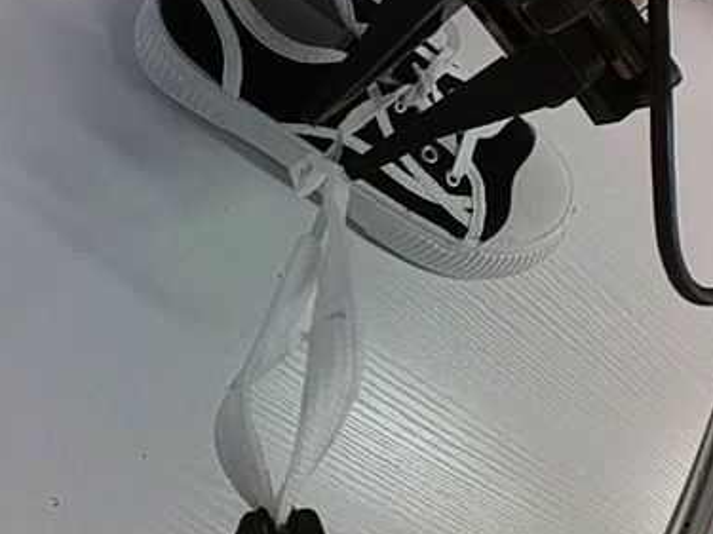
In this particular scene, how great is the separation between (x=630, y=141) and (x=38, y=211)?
0.370 meters

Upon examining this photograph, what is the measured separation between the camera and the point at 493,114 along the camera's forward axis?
19.0cm

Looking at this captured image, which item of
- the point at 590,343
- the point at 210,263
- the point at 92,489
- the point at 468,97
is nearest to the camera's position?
the point at 468,97

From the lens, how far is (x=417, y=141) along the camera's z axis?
20.2 cm

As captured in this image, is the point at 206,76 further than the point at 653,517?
No

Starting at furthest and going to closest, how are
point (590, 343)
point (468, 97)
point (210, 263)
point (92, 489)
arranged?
point (590, 343), point (210, 263), point (92, 489), point (468, 97)

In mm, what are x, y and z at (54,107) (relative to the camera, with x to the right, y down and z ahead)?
(-143, -75, 279)

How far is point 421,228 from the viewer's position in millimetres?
306

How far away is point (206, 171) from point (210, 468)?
0.459 feet

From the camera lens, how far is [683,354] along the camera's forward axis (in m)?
0.406

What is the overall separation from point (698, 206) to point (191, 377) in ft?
1.225

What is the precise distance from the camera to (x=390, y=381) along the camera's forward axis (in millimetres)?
322

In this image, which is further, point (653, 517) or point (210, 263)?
point (653, 517)

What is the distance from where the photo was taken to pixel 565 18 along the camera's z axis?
172 mm

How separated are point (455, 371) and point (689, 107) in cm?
29.7

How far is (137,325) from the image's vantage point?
0.919 feet

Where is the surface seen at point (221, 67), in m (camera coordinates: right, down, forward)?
(-0.056, -0.084, 0.261)

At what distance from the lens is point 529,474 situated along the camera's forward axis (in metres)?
0.345

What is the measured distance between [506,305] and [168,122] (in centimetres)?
20.4

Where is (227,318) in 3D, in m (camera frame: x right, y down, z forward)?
(-0.059, 0.024, 0.297)

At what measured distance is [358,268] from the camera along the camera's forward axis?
0.324 m

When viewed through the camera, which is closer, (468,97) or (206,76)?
(468,97)

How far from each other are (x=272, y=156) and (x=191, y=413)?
12.7 cm
